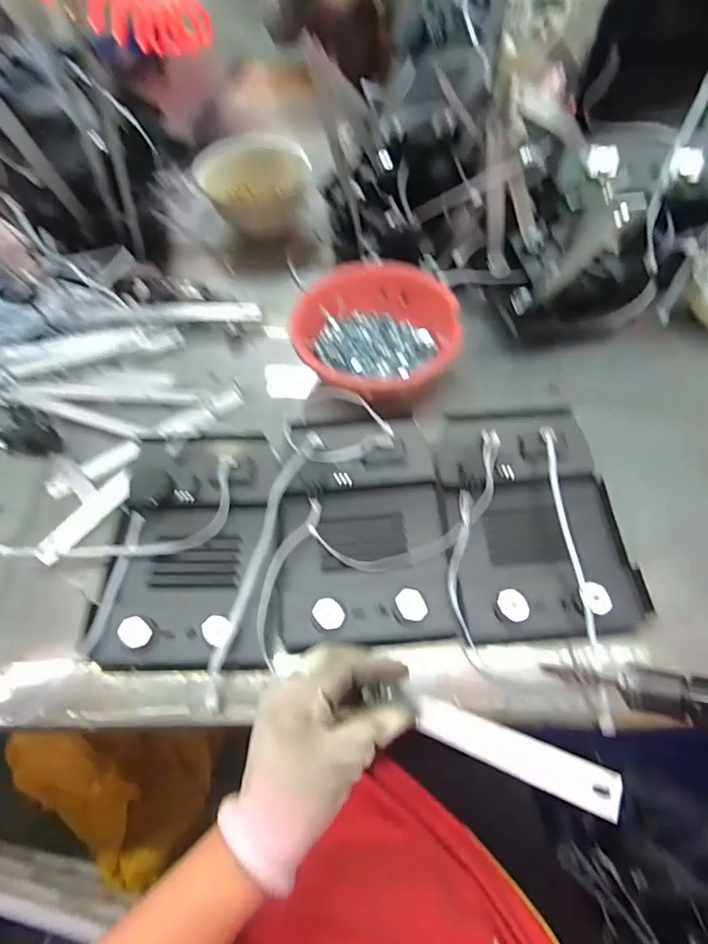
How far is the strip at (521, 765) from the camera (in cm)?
28.5
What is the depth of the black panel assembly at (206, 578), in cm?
44.5
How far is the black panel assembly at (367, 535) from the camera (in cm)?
44.4
